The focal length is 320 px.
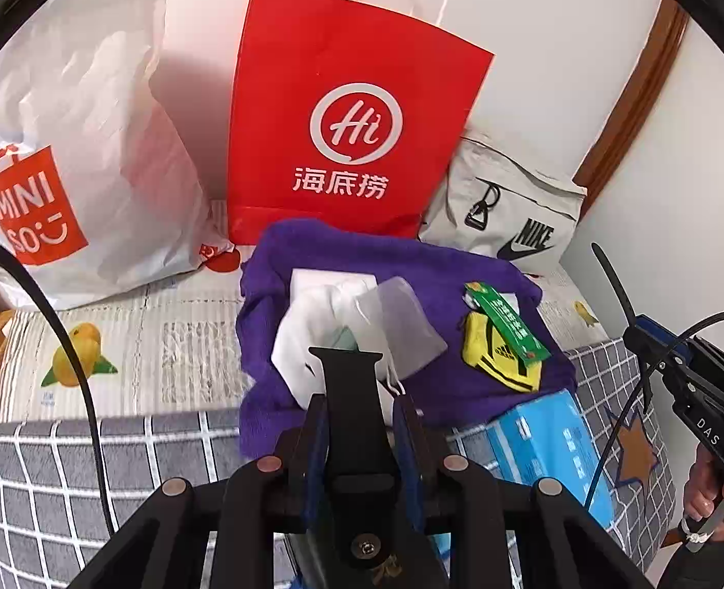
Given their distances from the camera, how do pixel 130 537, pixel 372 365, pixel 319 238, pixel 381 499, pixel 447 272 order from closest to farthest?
pixel 130 537
pixel 381 499
pixel 372 365
pixel 319 238
pixel 447 272

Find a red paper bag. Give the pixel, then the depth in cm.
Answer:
(345, 121), 25.8 cm

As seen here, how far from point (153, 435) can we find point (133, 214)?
0.161 metres

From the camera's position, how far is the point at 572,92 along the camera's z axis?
419mm

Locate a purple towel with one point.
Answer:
(467, 394)

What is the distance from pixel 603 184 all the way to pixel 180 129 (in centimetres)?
84.1

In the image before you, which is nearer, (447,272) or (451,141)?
(451,141)

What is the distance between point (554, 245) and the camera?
1.509ft

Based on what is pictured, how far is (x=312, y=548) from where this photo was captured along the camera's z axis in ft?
0.409

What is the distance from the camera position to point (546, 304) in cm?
45.9

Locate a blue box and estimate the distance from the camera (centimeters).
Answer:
[554,440], 21.6 centimeters

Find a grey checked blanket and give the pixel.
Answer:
[27,471]

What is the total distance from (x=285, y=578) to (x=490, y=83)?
639 millimetres

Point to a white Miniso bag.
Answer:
(83, 173)

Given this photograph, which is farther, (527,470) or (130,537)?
(527,470)

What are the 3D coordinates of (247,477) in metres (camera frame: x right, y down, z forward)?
(-0.030, 0.047, 0.068)

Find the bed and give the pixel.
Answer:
(171, 347)

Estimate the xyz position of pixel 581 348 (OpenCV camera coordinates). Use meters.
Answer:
(0.331, 0.073, 0.388)

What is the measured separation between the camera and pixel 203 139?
1.105 feet

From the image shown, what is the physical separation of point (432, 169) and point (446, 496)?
32.1 cm

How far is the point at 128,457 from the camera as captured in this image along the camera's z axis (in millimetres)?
152

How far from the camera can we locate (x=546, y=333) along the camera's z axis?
1.152 ft

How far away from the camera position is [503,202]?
383 millimetres
